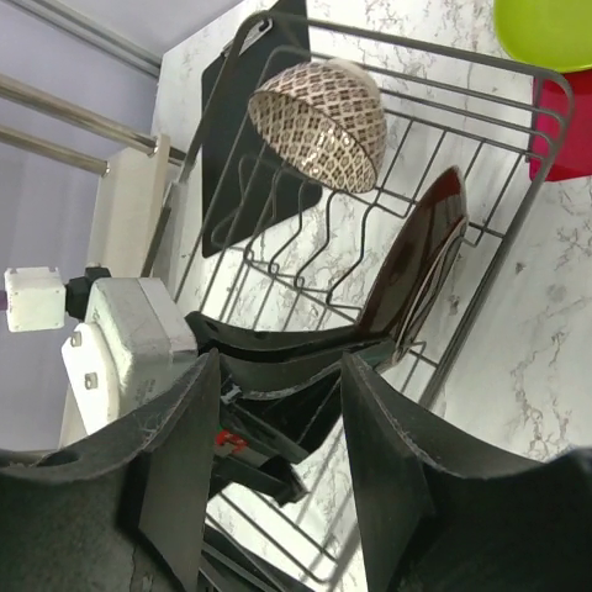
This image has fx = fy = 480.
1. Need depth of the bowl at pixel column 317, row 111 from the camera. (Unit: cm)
33.3 centimetres
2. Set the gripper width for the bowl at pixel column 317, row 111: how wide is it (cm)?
10.1 centimetres
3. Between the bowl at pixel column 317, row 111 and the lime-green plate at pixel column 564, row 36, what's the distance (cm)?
19.2 centimetres
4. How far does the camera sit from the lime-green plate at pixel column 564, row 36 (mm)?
348 millimetres
